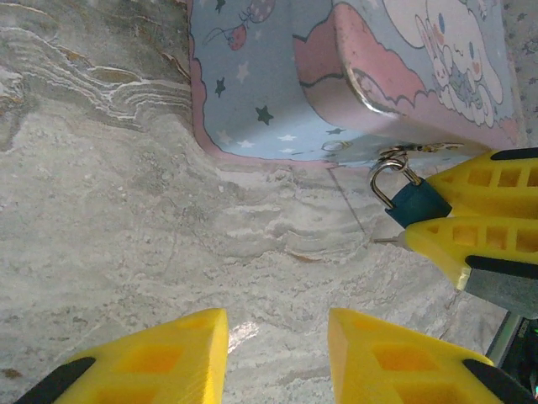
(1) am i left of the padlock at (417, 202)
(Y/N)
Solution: Y
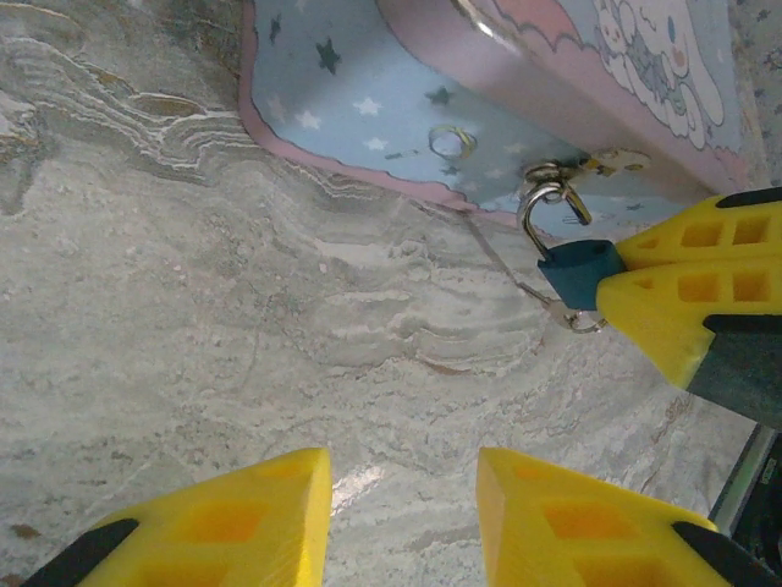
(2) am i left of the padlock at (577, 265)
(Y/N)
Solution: Y
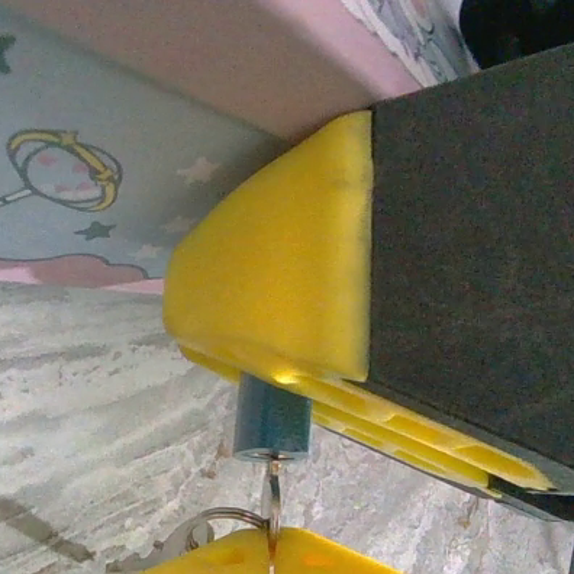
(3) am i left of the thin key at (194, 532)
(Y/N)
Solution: N
